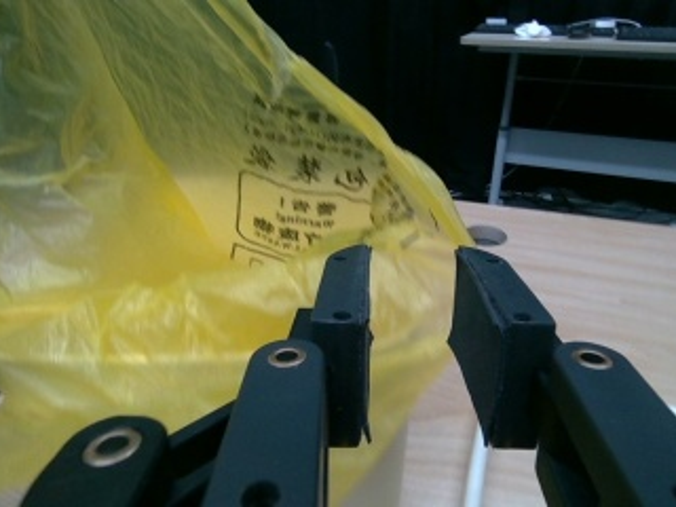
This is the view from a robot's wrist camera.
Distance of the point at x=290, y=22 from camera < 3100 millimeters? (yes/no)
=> yes
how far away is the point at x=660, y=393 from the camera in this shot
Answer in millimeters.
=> I'd say 295 millimeters.
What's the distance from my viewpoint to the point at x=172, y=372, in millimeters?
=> Estimated at 148 millimeters.
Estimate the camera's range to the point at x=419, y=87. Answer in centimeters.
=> Roughly 212.1 centimeters.
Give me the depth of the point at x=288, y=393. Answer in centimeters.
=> I'd say 6.2 centimeters.
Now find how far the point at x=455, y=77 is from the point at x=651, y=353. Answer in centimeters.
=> The distance is about 187.2 centimeters.
